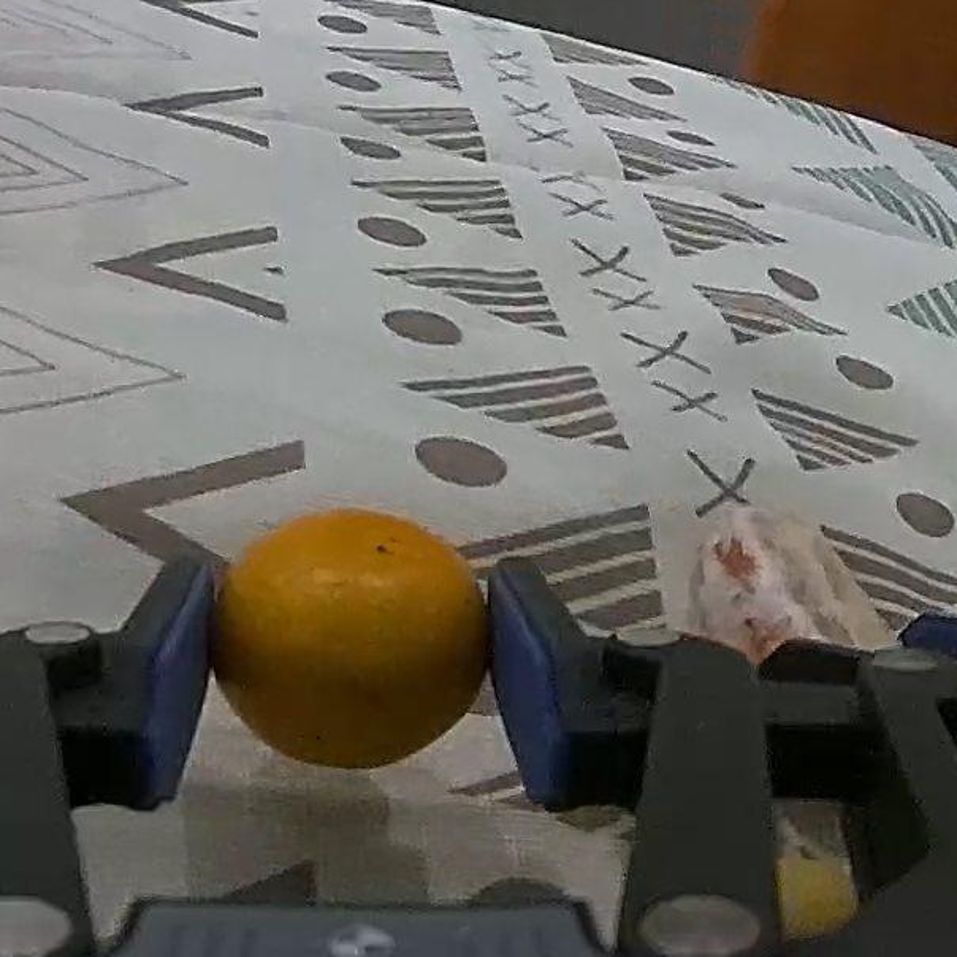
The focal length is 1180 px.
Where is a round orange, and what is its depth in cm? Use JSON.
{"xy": [346, 636], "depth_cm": 13.2}
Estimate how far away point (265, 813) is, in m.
0.168
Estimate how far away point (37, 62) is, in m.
0.351
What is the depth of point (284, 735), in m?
0.137
